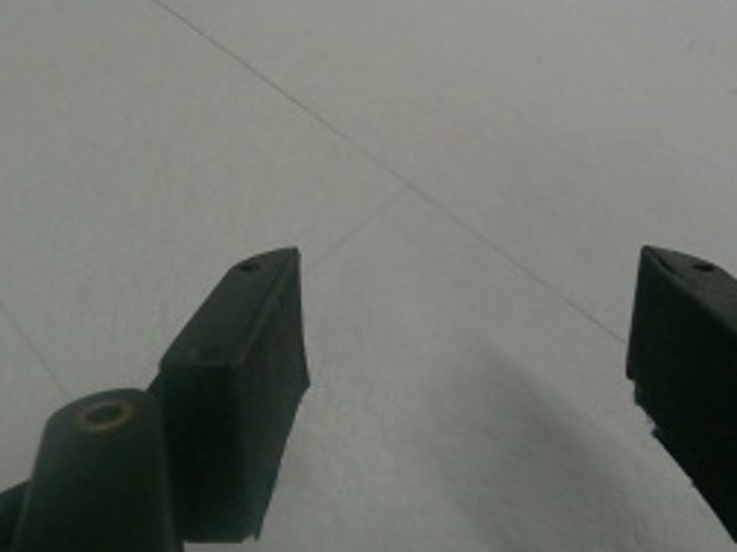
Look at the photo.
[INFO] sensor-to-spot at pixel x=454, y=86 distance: 184 millimetres.
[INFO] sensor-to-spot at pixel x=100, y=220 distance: 170 millimetres.
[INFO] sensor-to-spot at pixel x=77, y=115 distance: 192 millimetres.
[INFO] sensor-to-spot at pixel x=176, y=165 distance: 178 millimetres.
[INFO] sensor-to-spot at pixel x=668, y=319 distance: 86 millimetres.
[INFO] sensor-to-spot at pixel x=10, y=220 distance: 173 millimetres.
